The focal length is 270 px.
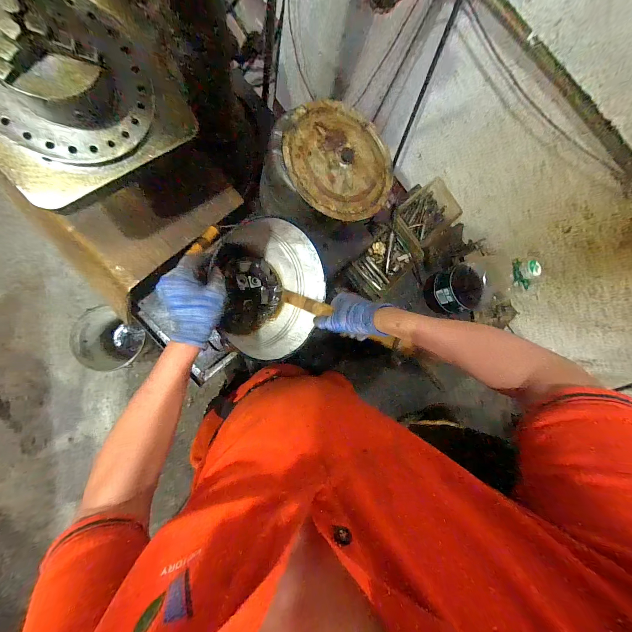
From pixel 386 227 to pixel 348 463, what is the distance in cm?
89.6

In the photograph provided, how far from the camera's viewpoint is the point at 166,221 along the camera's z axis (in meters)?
0.60

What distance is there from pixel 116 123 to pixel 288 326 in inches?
16.47

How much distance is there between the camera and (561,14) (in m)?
0.62

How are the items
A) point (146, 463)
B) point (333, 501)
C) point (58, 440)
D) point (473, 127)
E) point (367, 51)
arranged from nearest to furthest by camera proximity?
point (333, 501) → point (146, 463) → point (367, 51) → point (473, 127) → point (58, 440)

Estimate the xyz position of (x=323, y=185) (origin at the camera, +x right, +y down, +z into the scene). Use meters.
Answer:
(0.015, -0.267, 0.546)

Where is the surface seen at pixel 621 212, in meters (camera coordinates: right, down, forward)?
(0.882, -0.299, 0.769)

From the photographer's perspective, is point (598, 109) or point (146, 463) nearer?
point (146, 463)

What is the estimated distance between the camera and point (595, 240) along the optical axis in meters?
0.87

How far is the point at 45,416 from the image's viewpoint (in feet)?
3.72

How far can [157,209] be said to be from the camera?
1.947 feet

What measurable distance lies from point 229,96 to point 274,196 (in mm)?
217

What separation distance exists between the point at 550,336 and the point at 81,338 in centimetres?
201.2

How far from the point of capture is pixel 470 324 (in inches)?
13.27

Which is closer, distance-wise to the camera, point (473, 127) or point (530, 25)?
point (530, 25)

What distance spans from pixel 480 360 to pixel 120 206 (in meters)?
0.71

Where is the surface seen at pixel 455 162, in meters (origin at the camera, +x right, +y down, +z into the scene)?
(0.555, -0.610, 1.059)

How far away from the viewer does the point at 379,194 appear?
0.60 meters

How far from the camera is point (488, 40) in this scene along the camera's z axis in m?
0.75

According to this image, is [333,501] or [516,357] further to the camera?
[516,357]

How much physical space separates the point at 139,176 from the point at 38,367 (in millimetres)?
1105

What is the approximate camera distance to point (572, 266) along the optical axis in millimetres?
982

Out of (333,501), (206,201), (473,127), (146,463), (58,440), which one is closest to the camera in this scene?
(333,501)
